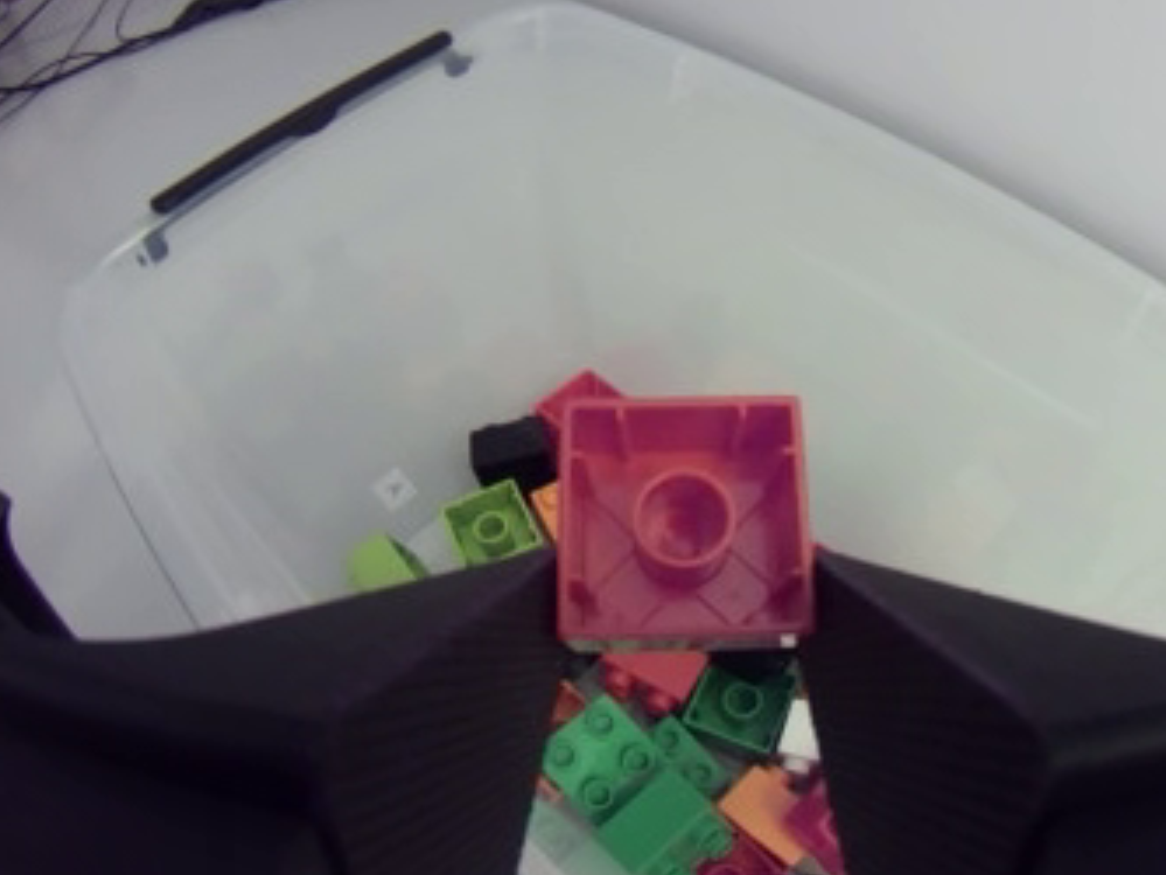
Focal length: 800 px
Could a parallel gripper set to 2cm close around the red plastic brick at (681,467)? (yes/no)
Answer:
no
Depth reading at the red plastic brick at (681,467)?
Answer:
roughly 10.4cm
